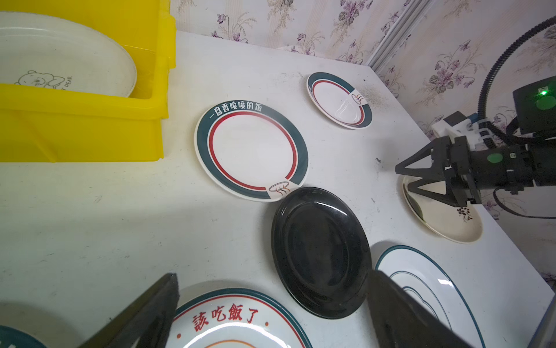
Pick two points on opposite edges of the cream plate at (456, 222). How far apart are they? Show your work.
Physical size ≈ 17.3 cm
Edges: (401, 192), (482, 233)
Apparent size = √((482 - 401)² + (233 - 192)²) = 91 px
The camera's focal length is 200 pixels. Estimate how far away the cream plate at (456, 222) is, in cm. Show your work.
Distance from the camera = focal length · physical size / apparent size = 200 · 17.3 / 91 = 38.0 cm
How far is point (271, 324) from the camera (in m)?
0.197
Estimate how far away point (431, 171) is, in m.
0.306
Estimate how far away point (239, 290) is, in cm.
19.9
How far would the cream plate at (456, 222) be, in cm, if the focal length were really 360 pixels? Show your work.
Distance from the camera = focal length · physical size / apparent size = 360 · 17.3 / 91 = 68.4 cm
